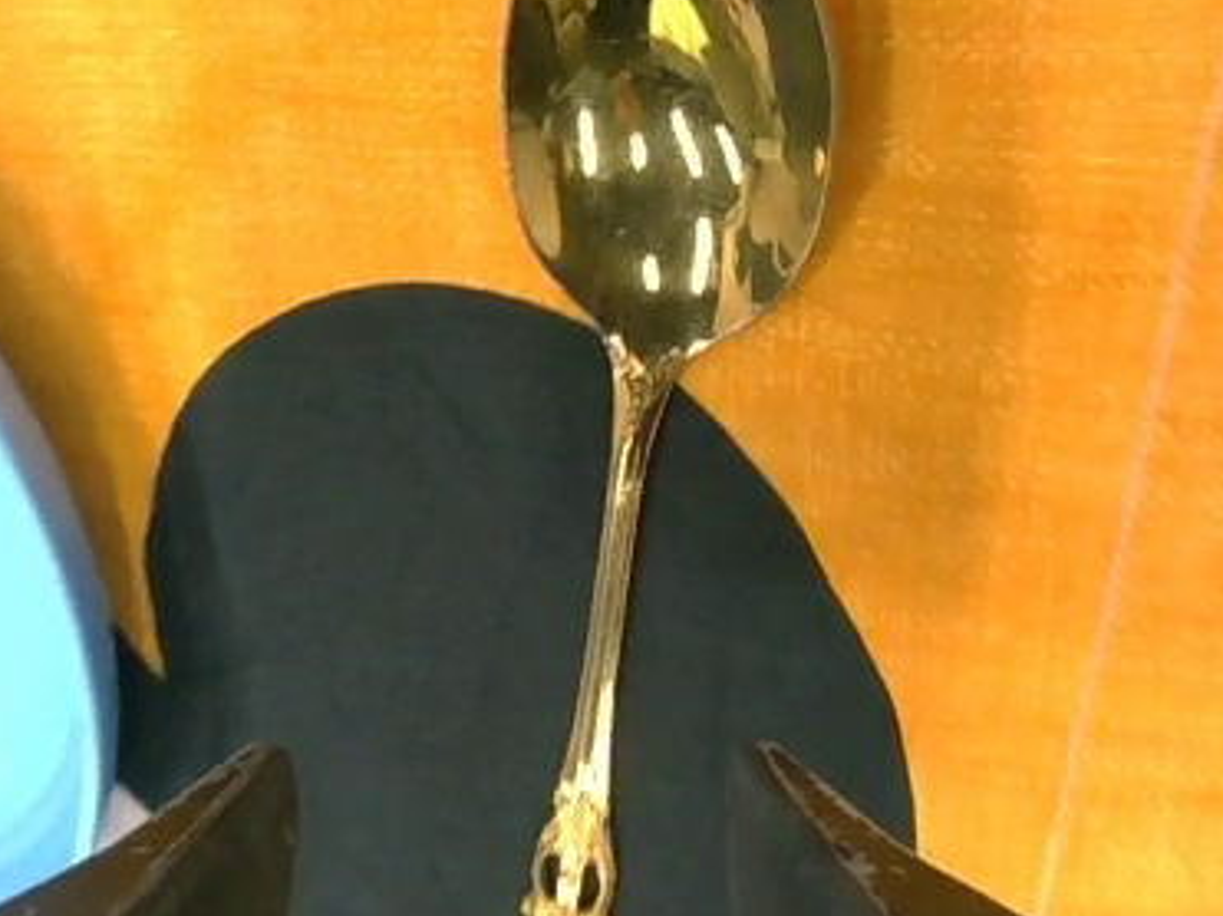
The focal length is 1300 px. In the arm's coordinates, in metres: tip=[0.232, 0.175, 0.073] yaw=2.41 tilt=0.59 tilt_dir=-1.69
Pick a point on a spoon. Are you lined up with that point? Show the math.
Spoon: pixel (621, 499)
Spot straight below the gripper: (640, 593)
Offset right in the picture: about -0.003 m
Offset up in the picture: about 0.016 m
Picture right, in the arm's axes = (cos(yaw), sin(yaw)) = (cos(2.41), sin(2.41)) = (-0.744, 0.668)
Picture up, in the arm's axes = (-sin(yaw), cos(yaw)) = (-0.668, -0.744)
Move = offset right * picture right + offset up * picture up = -0.003 * (-0.744, 0.668) + 0.016 * (-0.668, -0.744) = (-0.008, -0.014) m
New position = tip + move = (0.232, 0.175) + (-0.008, -0.014) = (0.224, 0.161) m
Length of the move = sqrt((-0.008)^2 + (-0.014)^2) = 0.016 m
Lined up (within 0.02 m)? 0.016 < 0.02, so yes
